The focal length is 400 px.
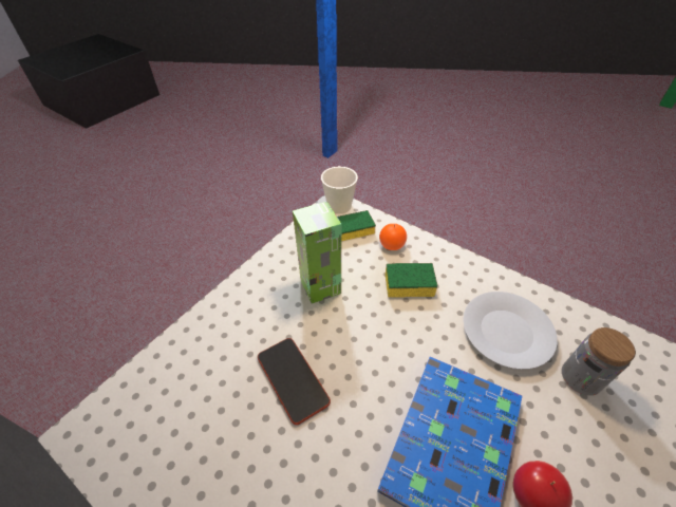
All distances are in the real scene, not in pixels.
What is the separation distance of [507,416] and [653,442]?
0.233 metres

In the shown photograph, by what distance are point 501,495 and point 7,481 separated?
0.605 m

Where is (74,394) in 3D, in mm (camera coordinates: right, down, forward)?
(-939, 503, 1427)

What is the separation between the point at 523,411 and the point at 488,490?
0.156m

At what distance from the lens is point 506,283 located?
2.841 ft

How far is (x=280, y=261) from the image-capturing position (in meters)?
0.914

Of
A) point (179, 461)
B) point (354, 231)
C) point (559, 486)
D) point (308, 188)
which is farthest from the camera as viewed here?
point (308, 188)

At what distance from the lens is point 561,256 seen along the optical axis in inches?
73.40

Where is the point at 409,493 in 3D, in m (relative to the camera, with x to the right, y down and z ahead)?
(0.103, 0.348, 0.579)

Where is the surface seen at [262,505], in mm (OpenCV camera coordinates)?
(-111, 370, 587)

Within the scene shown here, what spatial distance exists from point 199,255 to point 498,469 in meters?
1.597

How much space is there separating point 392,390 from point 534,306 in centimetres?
34.3

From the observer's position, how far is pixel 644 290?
5.653ft

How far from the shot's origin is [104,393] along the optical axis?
2.312 feet

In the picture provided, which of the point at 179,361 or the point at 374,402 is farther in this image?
the point at 179,361

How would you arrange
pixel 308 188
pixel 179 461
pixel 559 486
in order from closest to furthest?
1. pixel 559 486
2. pixel 179 461
3. pixel 308 188

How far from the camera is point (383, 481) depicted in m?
0.591

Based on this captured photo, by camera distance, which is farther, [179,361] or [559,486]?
[179,361]

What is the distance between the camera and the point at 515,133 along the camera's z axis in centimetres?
259.8

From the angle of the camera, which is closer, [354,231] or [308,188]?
[354,231]

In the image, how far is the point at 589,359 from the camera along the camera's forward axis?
0.639m

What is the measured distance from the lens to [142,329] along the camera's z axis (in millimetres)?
1610

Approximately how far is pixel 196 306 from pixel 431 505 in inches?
21.92
